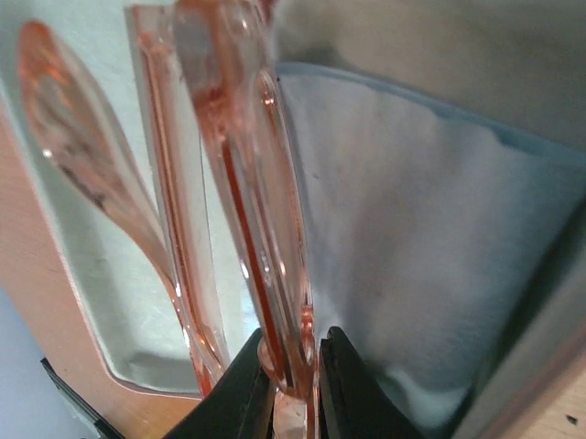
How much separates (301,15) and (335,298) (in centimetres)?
6.8

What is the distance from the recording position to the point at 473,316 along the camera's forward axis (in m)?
0.082

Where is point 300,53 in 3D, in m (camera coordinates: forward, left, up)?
(0.074, -0.002, 0.034)

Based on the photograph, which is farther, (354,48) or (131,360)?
(131,360)

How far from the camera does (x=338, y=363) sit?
0.071 m

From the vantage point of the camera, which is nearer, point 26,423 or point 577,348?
point 577,348

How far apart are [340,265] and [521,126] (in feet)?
0.161

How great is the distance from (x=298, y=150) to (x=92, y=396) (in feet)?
1.939

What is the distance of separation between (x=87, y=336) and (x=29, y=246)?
0.337 feet

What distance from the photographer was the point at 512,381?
87mm

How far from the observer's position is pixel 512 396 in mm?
90

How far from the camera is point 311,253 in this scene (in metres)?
0.094

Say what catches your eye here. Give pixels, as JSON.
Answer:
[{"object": "translucent amber sunglasses", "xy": [243, 175]}, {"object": "cloth", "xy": [430, 265]}]

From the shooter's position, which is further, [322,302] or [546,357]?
[322,302]

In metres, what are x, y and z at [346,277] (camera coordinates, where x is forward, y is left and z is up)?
(0.091, -0.014, -0.015)

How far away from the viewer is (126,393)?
0.371 m

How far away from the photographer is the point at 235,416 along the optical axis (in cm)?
5.4

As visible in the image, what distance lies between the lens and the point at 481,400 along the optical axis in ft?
0.313
